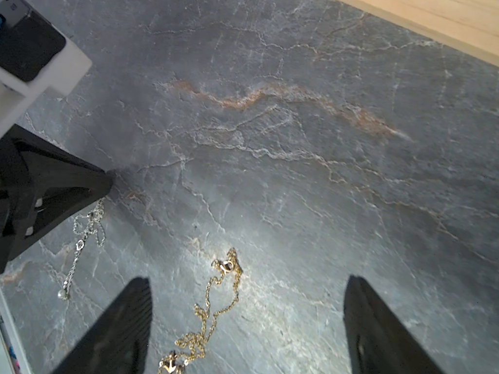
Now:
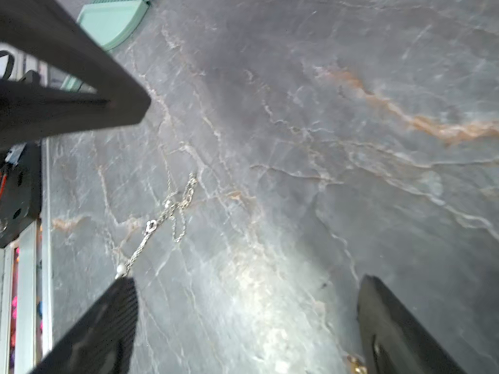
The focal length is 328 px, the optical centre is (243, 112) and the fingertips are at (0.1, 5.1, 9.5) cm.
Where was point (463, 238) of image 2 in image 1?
[257, 164]
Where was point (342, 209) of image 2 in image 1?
[196, 175]
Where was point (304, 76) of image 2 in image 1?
[157, 93]
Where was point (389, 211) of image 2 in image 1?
[220, 165]
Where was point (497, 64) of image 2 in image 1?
[258, 51]
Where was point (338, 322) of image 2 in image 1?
[207, 244]
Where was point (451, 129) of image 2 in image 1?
[242, 101]
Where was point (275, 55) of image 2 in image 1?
[136, 83]
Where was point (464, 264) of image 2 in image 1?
[259, 178]
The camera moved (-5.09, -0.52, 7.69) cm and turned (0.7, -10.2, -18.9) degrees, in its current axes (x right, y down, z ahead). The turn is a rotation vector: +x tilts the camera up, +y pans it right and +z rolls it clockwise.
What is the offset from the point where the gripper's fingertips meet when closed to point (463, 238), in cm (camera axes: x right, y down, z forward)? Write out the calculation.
In image 1: (257, 164)
Lens distortion: small
With the camera's turn undone = (257, 164) rotated by (-0.7, 10.2, 18.9) degrees = (297, 181)
Parallax in x = 297 - 463 = -166 px
Pixels from centre = 297 - 243 = 54 px
Depth = (focal length * move right - pixels from centre * move ahead) / parallax = (328 * (-5.09) - 54 * 7.69) / (-166) = (-1669.52 - 415.26) / (-166) = -2084.78 / (-166) = 12.6 cm
Right of the camera ≈ 8.5 cm
Down from the camera ≈ 4.5 cm
From the fingertips = (right, down, depth) - fingertips = (8.5, 4.5, 12.6) - (0.1, 5.1, 9.5) = (8.4, -0.6, 3.1) cm
If I closed now, would that point be between the fingertips? no
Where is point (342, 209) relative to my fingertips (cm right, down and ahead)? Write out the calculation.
In image 1: (196, 175)
Lens distortion: small
With the camera's turn undone = (196, 175) rotated by (-0.7, 10.2, 18.9) degrees = (235, 169)
Parallax in x = 235 - 342 = -107 px
Pixels from centre = 235 - 243 = -8 px
Depth = (focal length * move right - pixels from centre * move ahead) / parallax = (328 * (-5.09) - (-8) * 7.69) / (-107) = (-1669.52 - (-61.52)) / (-107) = -1608 / (-107) = 15.0 cm
Right of the camera ≈ 4.5 cm
Down from the camera ≈ 4.1 cm
From the fingertips = (right, down, depth) - fingertips = (4.5, 4.1, 15.0) - (0.1, 5.1, 9.5) = (4.4, -1.0, 5.5) cm
If I closed now, would that point be between the fingertips? no
